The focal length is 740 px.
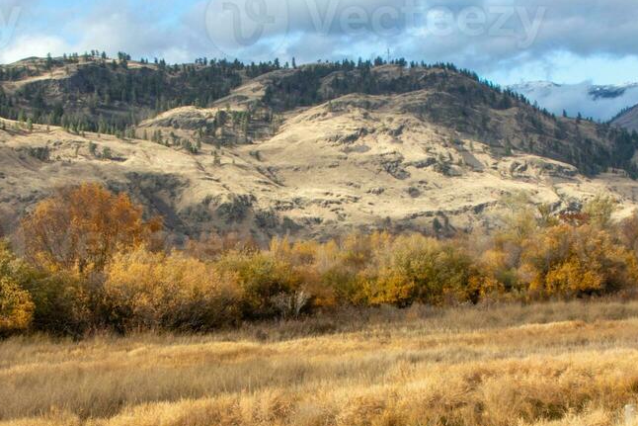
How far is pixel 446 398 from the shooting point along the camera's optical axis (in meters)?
14.9

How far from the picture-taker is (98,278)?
40548 mm

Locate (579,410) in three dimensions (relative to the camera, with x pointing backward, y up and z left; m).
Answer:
(-14.53, -3.98, -5.22)

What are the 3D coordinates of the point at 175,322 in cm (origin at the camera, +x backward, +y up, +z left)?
(-3977, -605, 783)

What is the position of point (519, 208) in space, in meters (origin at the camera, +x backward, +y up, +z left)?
(-76.56, 0.30, -20.72)

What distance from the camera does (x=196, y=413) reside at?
14027 millimetres

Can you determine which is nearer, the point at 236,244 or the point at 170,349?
the point at 170,349

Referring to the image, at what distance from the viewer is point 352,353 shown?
92.0 ft

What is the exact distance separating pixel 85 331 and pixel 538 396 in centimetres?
2880

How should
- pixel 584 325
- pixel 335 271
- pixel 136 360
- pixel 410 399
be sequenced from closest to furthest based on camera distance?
pixel 410 399
pixel 136 360
pixel 584 325
pixel 335 271

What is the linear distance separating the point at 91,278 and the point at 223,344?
457 inches

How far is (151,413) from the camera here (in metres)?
14.3

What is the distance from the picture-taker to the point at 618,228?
76.4 meters

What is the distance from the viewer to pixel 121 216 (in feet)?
221

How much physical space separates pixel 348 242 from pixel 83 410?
50.9m

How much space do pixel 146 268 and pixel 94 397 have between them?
903 inches

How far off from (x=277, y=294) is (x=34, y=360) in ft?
66.0

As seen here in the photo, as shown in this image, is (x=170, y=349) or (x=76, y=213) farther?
(x=76, y=213)

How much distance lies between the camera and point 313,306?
4804 cm

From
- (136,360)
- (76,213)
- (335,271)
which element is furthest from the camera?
(76,213)

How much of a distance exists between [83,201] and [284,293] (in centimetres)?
2772

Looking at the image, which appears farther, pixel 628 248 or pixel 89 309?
pixel 628 248

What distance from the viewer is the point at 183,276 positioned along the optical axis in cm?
4074
